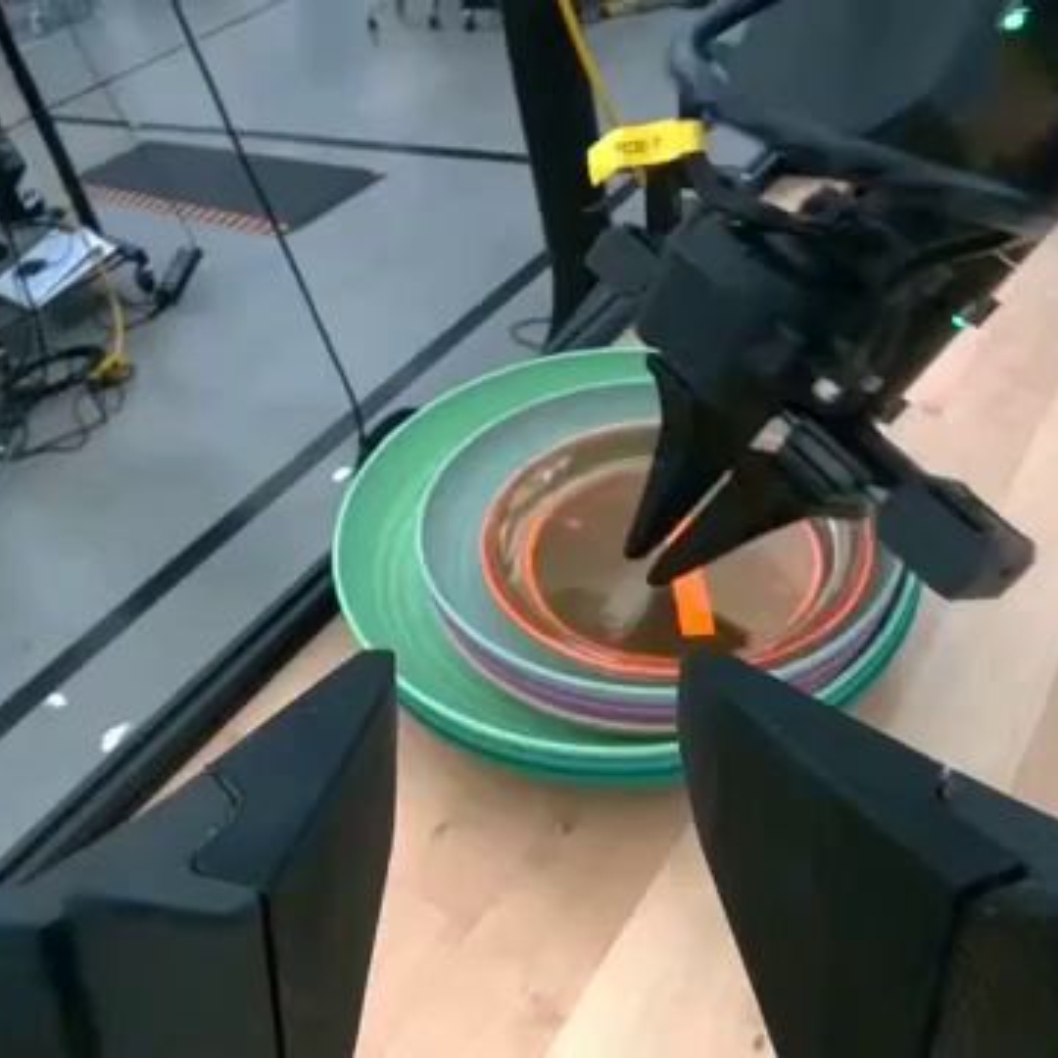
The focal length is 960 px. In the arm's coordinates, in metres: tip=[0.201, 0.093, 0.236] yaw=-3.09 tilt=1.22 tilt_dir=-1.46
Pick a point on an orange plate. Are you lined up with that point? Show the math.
Orange plate: at (512, 565)
Spot straight below the gripper: below the picture
Offset right in the picture ≈ -0.013 m
Offset up in the picture ≈ 0.232 m
Picture right, in the arm's axes = (cos(yaw), sin(yaw)) = (cos(-3.09), sin(-3.09)) = (-0.999, -0.052)
Picture up, in the arm's axes = (-sin(yaw), cos(yaw)) = (0.052, -0.999)
Move = offset right * picture right + offset up * picture up = -0.013 * (-0.999, -0.052) + 0.232 * (0.052, -0.999) = (0.025, -0.231) m
Goal = tip + move = (0.201, 0.093) + (0.025, -0.231) = (0.226, -0.138) m
Distance to move = sqrt(0.025^2 + (-0.231)^2) = 0.232 m
Lined up (within 0.02 m)? 0.232 >= 0.02, so no
